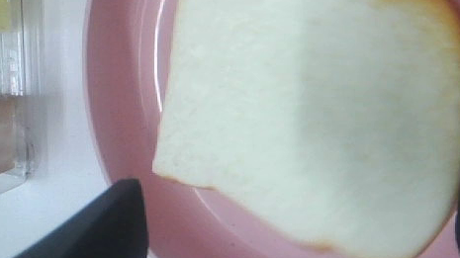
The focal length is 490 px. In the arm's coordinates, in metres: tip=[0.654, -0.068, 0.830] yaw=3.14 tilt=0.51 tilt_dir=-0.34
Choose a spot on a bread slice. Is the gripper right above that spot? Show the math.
Bread slice: pixel (319, 99)
Going straight down, the gripper lands at: (370, 137)
Gap right in the image ≈ -0.020 m
Gap up in the image ≈ 0.012 m
Image right, in the arm's axes = (cos(yaw), sin(yaw)) = (cos(3.14), sin(3.14)) = (-1.000, 0.002)
Image up, in the arm's axes = (-sin(yaw), cos(yaw)) = (-0.002, -1.000)
Move = gap right × image right + gap up × image up = -0.020 × (-1.000, 0.002) + 0.012 × (-0.002, -1.000) = (0.020, -0.012) m
New position = tip + move = (0.654, -0.068) + (0.020, -0.012) = (0.674, -0.080) m
Length of the move = √(0.020² + (-0.012)²) = 0.023 m
Lined up (within 0.02 m)? 0.023 ≥ 0.02, so no
